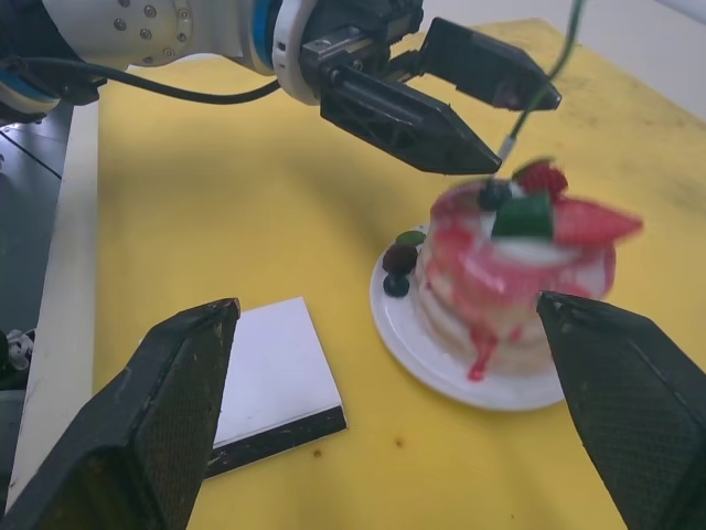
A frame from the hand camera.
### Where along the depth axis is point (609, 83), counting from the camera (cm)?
Looking through the camera, point (609, 83) is about 43.7 cm away.

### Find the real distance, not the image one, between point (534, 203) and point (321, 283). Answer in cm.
Point (321, 283) lies at a distance from point (534, 203) of about 12.7 cm.

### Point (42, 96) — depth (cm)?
The photo places point (42, 96) at a depth of 24.0 cm.

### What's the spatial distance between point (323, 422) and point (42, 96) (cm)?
The vector from point (323, 422) to point (42, 96) has a length of 23.1 cm.

